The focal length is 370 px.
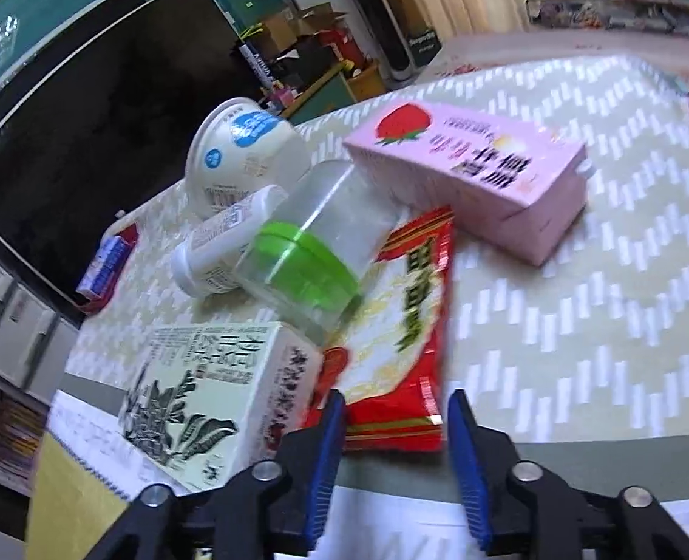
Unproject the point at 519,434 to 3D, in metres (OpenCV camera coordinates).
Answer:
(0.057, 0.051, 0.106)

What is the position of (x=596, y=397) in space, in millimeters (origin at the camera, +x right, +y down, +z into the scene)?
(83, 38, 99)

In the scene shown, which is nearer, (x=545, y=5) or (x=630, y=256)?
(x=630, y=256)

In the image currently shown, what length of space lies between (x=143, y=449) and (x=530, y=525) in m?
0.16

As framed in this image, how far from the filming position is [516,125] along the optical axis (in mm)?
142

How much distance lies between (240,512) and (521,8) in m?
2.64

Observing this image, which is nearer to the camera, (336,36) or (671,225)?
(671,225)

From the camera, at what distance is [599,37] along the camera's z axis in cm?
124.6

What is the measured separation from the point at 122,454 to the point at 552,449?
0.814 feet

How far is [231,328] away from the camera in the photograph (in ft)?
0.48

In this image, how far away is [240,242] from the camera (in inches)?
7.60

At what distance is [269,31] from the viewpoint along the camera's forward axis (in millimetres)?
1552

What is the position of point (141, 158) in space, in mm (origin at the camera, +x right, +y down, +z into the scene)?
(-899, -536, 1404)

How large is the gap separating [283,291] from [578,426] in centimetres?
12.0

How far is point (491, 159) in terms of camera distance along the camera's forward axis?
137mm

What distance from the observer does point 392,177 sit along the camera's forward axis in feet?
0.58

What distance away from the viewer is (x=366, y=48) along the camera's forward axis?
1972 mm

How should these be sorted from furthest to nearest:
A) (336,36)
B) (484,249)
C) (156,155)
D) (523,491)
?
(336,36) → (156,155) → (484,249) → (523,491)

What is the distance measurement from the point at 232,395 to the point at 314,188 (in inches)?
3.70

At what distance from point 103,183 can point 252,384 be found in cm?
159.4

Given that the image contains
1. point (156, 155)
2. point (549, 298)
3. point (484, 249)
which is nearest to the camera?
point (549, 298)

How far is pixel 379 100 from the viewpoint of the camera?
25.2cm

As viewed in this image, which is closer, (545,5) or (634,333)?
(634,333)
